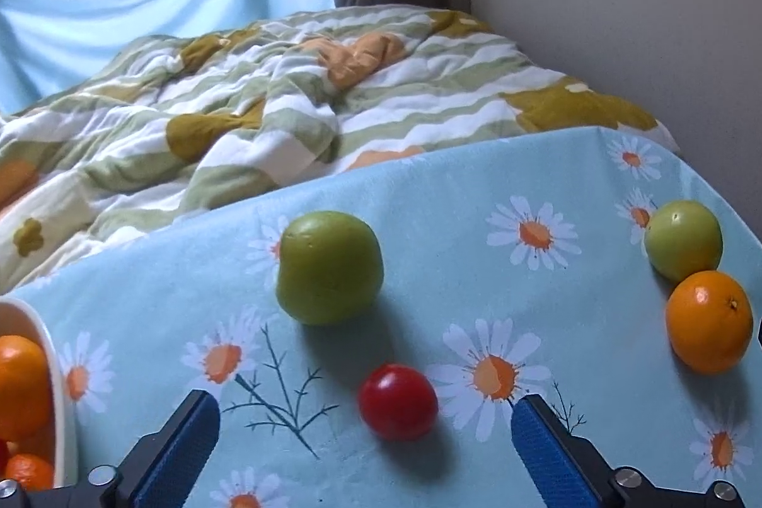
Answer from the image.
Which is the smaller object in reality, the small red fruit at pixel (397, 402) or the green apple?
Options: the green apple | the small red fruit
the small red fruit
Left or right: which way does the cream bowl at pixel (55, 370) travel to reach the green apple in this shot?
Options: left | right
right
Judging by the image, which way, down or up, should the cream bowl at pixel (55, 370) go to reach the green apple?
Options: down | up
up
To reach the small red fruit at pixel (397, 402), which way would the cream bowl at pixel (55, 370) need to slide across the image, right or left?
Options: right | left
right
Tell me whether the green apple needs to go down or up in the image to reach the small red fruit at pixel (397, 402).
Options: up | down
down
